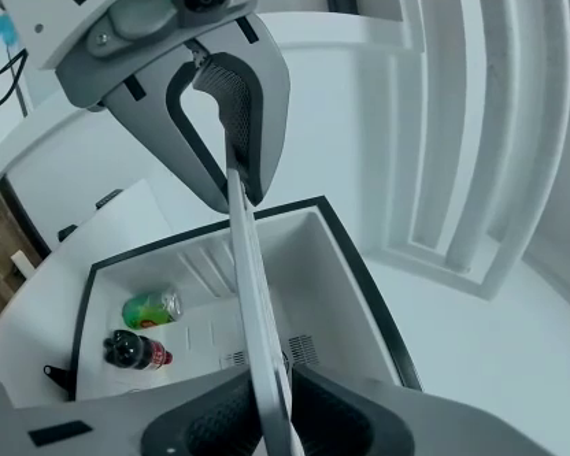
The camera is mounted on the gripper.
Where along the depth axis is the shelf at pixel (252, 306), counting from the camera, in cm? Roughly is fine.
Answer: The depth is 9 centimeters.
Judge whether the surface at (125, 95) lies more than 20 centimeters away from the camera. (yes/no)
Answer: No
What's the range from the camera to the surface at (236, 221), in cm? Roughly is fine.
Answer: Approximately 12 centimeters.
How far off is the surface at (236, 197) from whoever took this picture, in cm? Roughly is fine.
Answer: I'd estimate 13 centimeters.
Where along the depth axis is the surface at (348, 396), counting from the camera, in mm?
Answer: 59 millimeters or so.
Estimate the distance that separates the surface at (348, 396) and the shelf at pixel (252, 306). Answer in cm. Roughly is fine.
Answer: They're about 6 centimeters apart.
